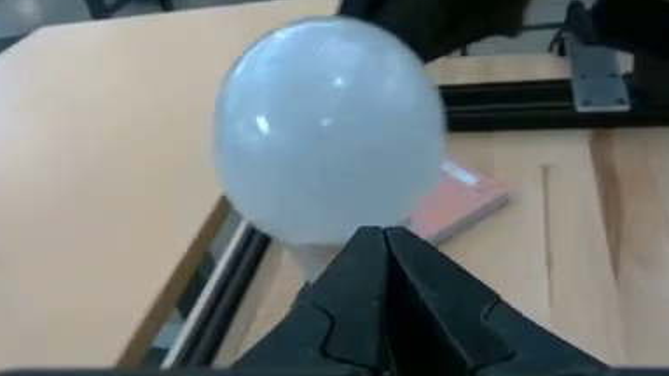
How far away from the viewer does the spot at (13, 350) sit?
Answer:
47.3 cm
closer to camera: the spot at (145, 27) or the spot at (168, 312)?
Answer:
The spot at (168, 312)
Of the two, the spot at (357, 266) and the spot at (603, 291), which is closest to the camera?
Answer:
The spot at (357, 266)
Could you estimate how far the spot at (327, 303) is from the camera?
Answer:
7.3 cm
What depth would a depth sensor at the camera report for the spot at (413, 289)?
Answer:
8.0 cm
